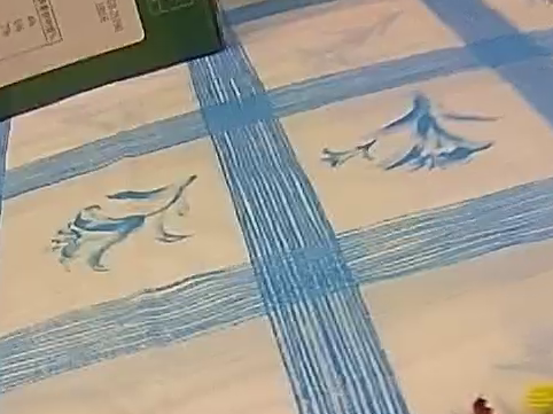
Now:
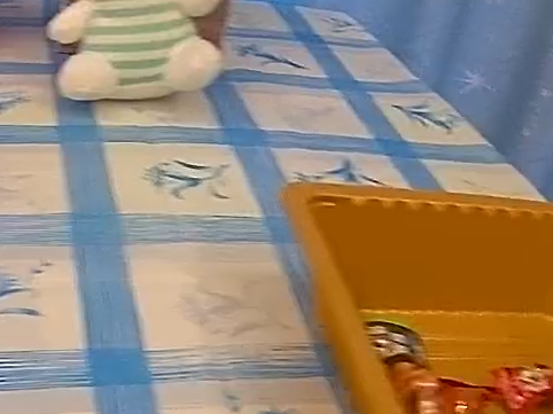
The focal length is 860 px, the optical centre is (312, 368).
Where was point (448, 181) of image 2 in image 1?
out of view
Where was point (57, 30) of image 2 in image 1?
out of view
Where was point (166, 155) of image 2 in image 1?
out of view
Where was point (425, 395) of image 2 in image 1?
out of view
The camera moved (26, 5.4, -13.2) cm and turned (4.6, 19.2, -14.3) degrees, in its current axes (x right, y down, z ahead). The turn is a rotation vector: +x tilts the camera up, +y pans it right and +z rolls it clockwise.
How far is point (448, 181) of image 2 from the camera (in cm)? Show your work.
Match in image 1: out of view, so can't triangulate
Depth ≈ 62.2 cm
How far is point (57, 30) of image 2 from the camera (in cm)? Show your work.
Match in image 1: out of view, so can't triangulate
Depth ≈ 56.2 cm
